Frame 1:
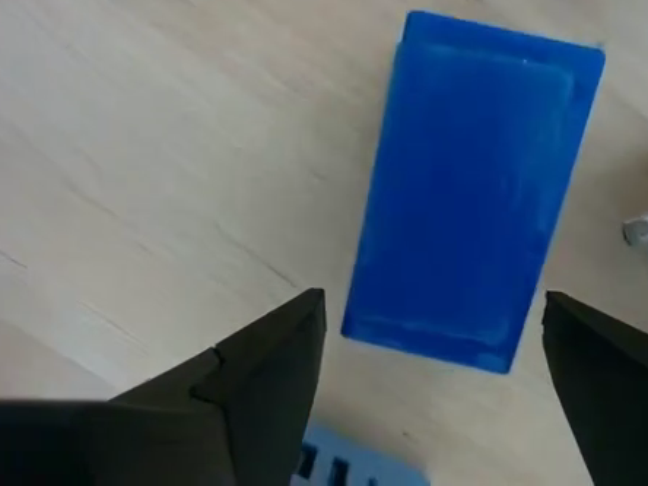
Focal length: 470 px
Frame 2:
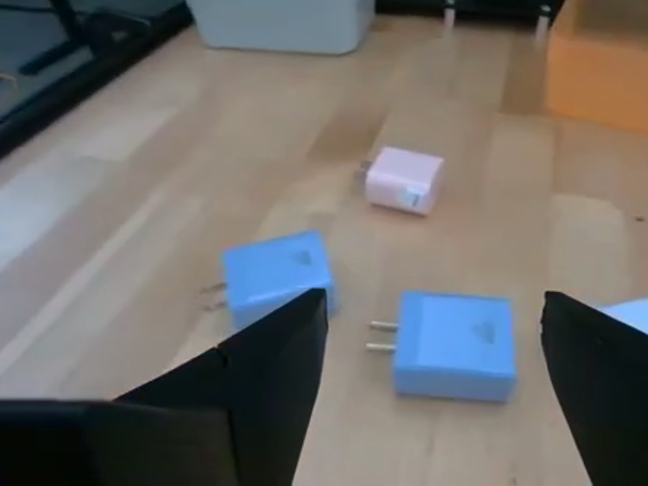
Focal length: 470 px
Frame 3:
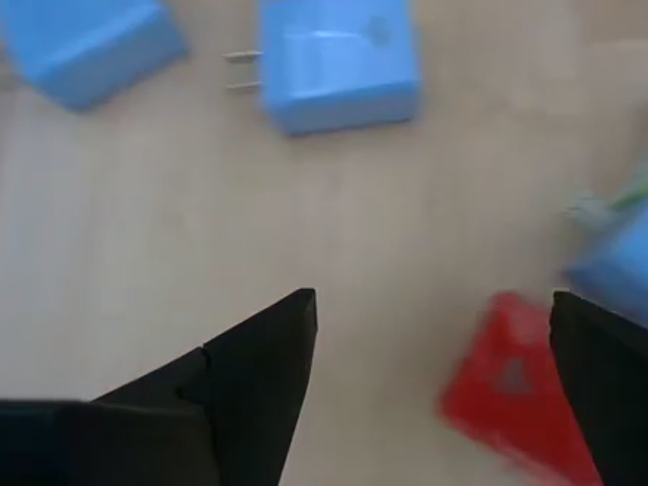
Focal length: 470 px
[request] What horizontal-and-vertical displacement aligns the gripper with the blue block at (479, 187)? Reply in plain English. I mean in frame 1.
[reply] 6mm to the right and 33mm up should do it.
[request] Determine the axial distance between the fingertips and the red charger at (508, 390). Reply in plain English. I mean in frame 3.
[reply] Estimated 32mm.
